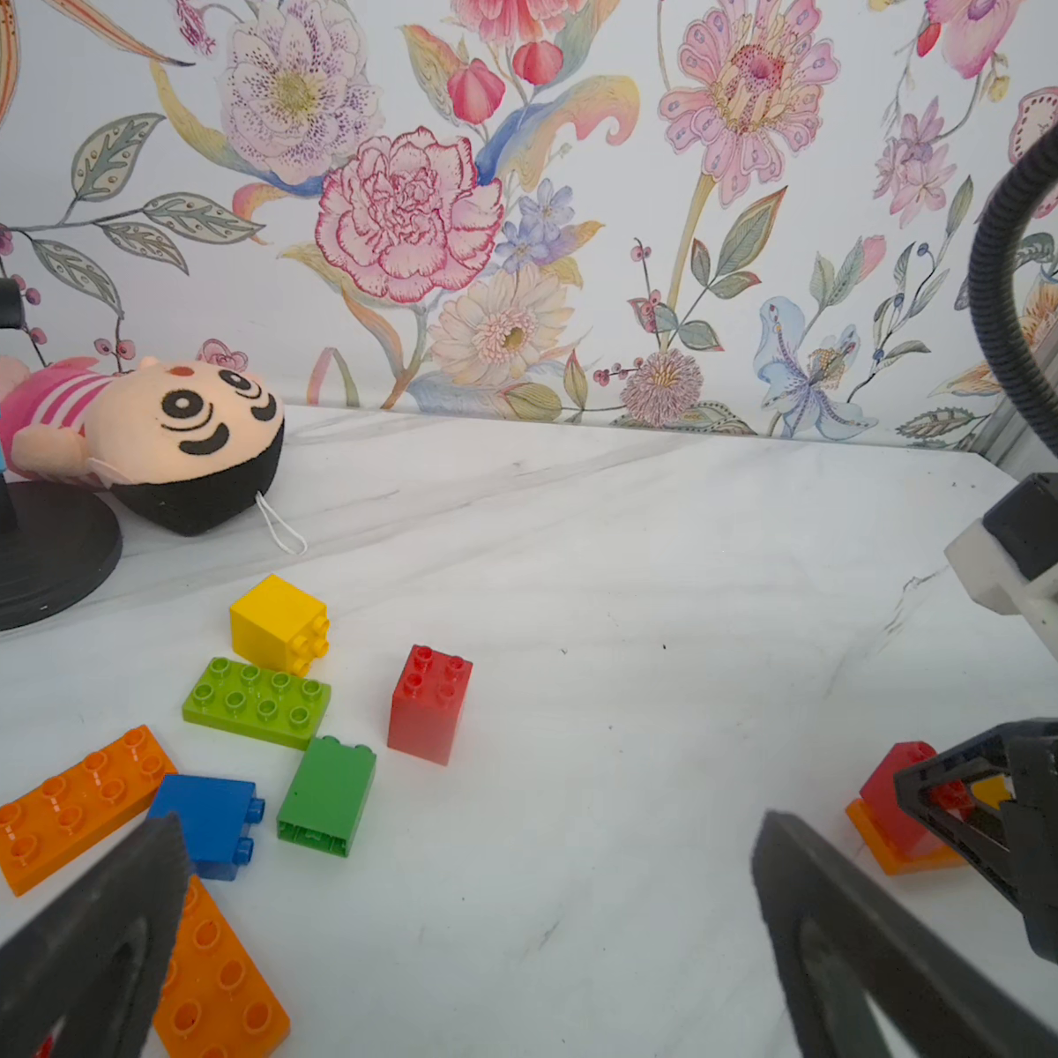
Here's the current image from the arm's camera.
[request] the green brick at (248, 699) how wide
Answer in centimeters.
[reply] Approximately 3.1cm.
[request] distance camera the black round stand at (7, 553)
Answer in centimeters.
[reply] Approximately 32.5cm.
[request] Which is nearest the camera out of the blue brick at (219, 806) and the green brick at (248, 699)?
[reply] The blue brick.
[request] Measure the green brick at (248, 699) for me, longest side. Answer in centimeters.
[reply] Approximately 6.3cm.
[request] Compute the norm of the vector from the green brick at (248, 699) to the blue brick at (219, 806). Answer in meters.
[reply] Approximately 0.055m.
